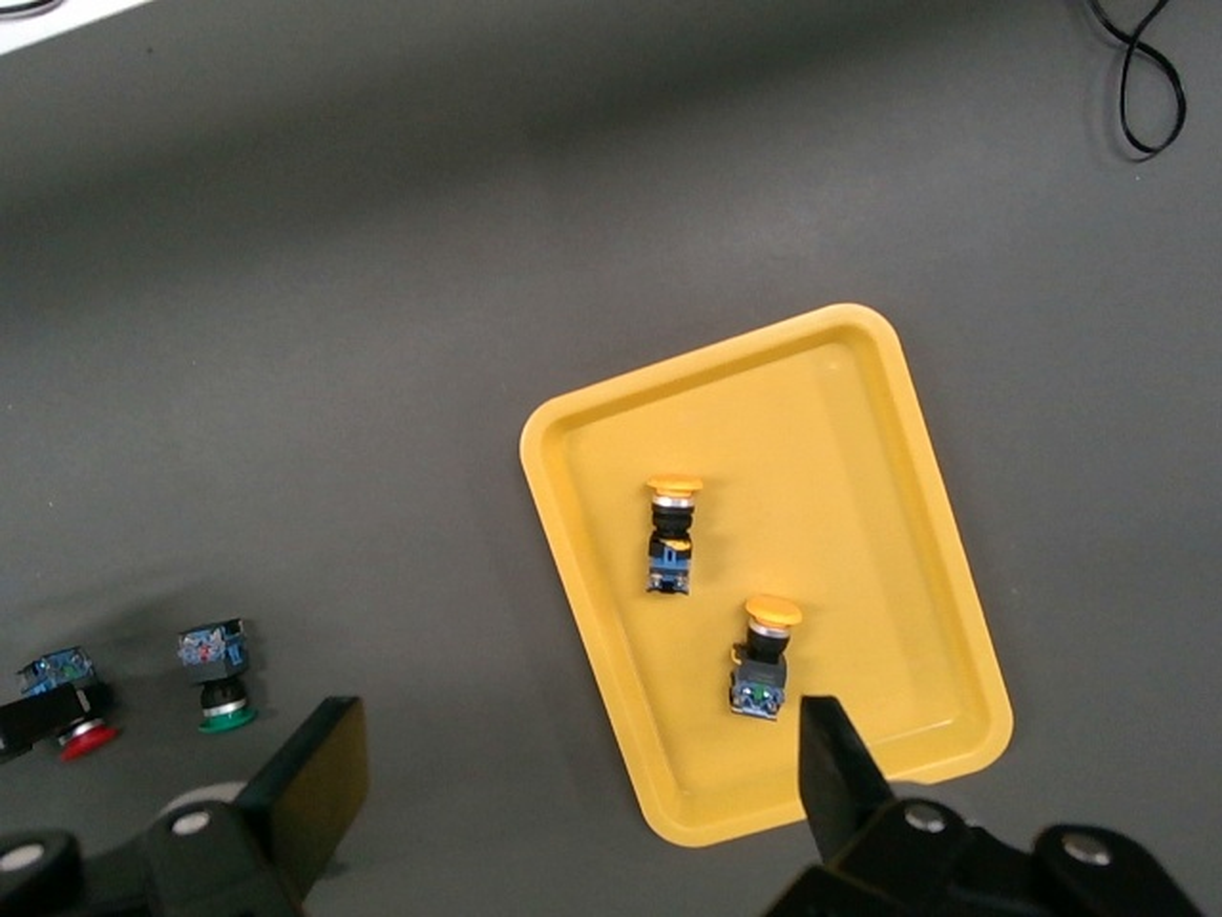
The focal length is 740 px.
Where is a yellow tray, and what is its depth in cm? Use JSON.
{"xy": [795, 415], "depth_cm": 52.2}
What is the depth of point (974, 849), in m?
0.100
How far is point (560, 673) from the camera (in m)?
0.556
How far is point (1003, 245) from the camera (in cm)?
50.3
